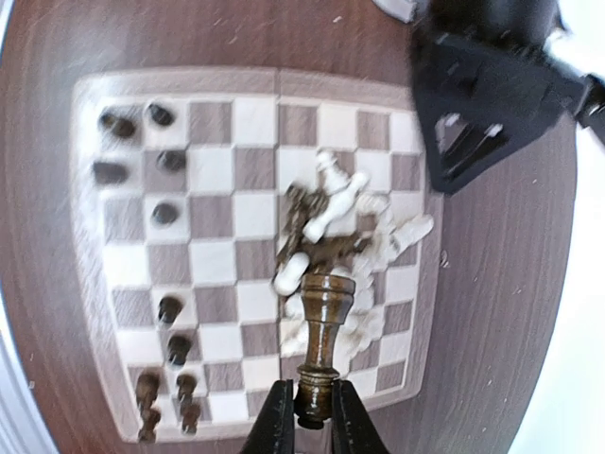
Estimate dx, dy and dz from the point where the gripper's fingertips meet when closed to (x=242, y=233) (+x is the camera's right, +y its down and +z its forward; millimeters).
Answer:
(-45, -49, 118)

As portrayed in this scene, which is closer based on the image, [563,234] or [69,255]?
[69,255]

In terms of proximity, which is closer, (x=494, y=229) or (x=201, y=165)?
(x=201, y=165)

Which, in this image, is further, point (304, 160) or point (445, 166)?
point (304, 160)

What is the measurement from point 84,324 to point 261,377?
149mm

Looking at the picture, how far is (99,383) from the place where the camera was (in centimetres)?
21.3

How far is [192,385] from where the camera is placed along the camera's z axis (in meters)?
0.208

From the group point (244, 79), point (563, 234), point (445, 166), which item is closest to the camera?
point (445, 166)

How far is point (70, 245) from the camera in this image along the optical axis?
7.70 inches

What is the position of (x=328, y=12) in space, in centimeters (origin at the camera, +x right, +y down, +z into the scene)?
(1.8, -17.8, 23.0)

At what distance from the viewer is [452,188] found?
0.557 ft

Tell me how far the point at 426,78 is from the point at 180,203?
0.160 metres

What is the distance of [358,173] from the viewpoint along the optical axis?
0.220m

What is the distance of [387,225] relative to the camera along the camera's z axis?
23.0cm

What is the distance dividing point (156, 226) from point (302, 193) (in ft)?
0.324

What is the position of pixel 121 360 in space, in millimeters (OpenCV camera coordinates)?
(-137, 101, 195)

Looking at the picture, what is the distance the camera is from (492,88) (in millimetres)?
101

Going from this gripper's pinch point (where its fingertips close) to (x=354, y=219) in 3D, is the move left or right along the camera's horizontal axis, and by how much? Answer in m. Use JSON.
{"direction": "right", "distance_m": 0.033}

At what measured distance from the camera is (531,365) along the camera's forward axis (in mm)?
402

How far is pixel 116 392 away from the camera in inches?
7.70

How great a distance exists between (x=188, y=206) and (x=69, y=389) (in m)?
0.207

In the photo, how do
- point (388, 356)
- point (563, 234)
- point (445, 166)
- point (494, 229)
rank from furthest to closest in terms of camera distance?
point (563, 234) > point (494, 229) > point (388, 356) > point (445, 166)

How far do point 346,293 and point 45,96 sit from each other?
253mm

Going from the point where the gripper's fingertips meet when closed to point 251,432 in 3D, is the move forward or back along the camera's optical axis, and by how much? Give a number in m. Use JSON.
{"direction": "back", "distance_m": 0.028}

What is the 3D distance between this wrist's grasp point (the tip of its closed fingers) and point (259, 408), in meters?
0.175

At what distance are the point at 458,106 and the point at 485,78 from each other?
20 millimetres

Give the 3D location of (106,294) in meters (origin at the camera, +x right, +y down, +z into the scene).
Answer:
(-0.138, 0.048, 0.187)
